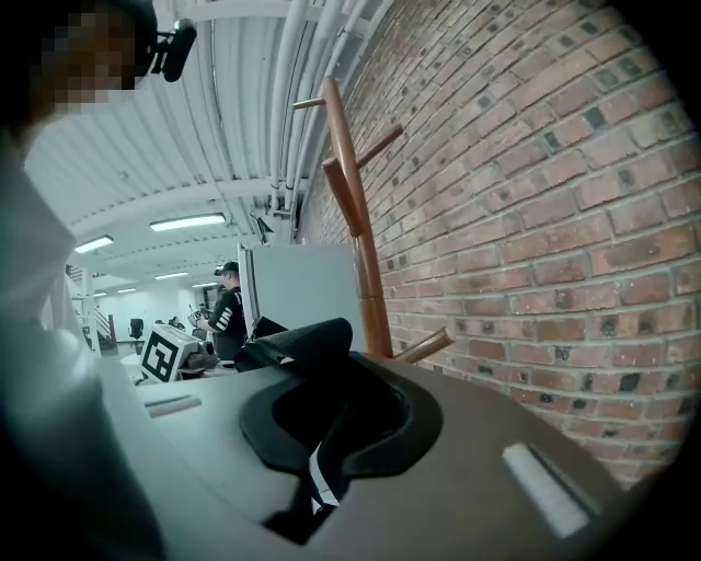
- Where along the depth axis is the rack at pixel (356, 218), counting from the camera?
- About 18.1cm.
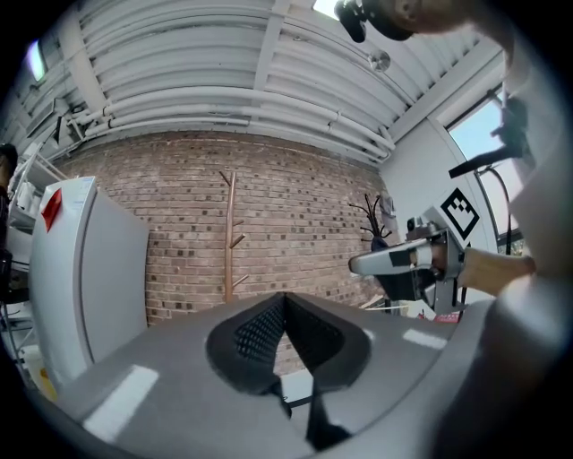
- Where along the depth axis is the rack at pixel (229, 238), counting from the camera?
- About 57.8cm.
